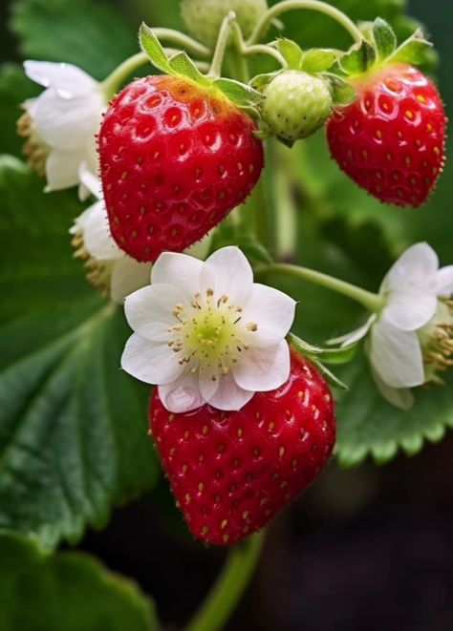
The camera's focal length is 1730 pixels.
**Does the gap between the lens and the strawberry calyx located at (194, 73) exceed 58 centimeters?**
no

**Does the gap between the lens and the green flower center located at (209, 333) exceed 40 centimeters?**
no

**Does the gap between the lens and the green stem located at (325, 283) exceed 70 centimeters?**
no

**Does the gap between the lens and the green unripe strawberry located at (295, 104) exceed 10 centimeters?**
yes

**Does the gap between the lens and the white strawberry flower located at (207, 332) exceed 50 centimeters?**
no

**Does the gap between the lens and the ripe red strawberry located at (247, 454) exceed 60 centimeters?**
no

